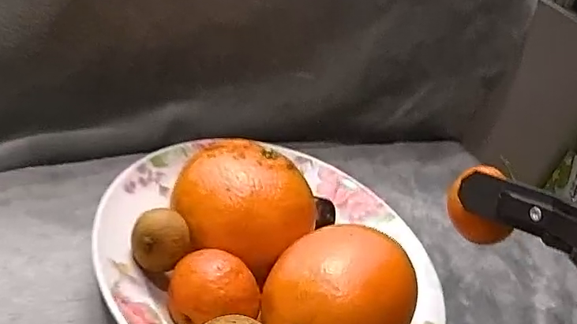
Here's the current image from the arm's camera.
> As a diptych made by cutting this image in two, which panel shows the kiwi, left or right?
Left
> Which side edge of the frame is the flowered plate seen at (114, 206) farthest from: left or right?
Right
